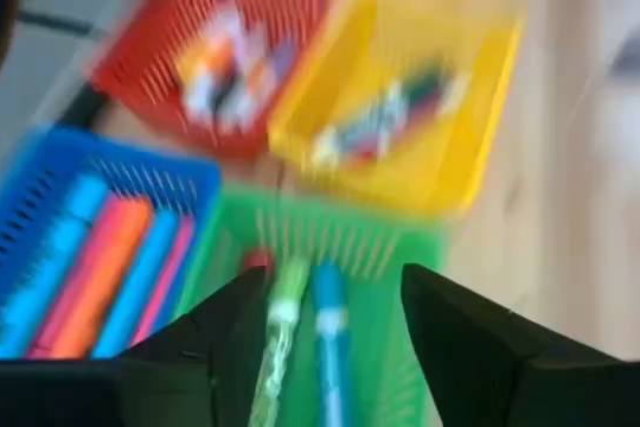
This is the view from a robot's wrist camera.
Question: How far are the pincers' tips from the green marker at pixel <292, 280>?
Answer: 10.7 centimeters

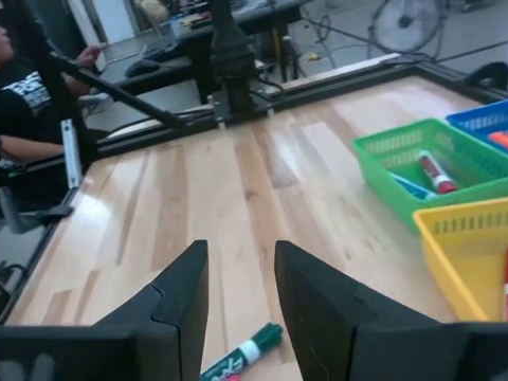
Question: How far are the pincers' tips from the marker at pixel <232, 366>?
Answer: 21.9 centimeters

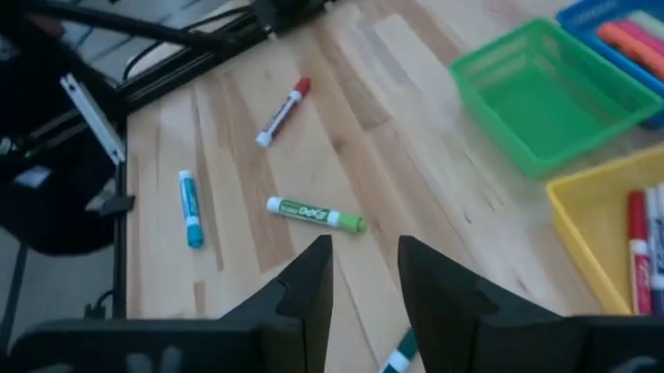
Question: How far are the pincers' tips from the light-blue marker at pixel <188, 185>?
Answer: 41.0 centimeters

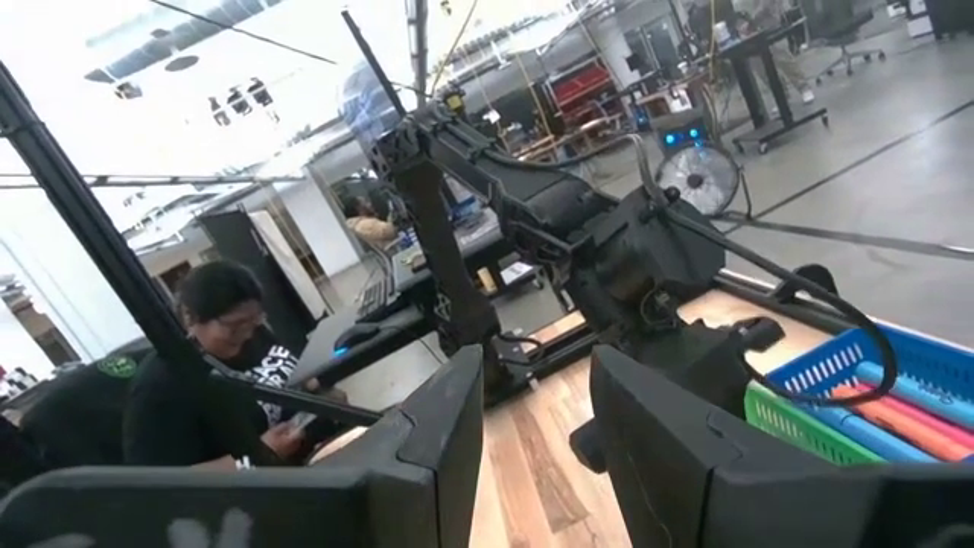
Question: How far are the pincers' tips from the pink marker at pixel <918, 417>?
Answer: 41.0 centimeters

